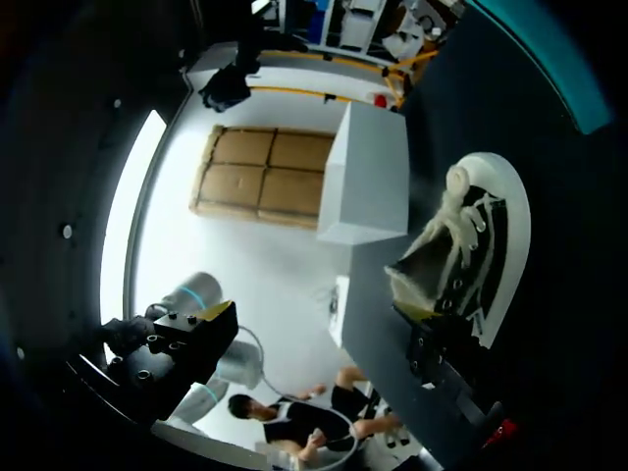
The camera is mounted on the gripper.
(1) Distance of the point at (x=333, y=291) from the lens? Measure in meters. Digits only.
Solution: 1.565
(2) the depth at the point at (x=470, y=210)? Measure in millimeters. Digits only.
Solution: 139
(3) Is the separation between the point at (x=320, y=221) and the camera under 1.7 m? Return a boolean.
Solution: true
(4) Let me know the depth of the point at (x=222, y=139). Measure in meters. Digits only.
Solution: 1.586
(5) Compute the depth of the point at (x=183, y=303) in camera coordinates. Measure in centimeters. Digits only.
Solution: 29.1
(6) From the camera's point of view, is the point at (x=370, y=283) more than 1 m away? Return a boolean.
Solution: false
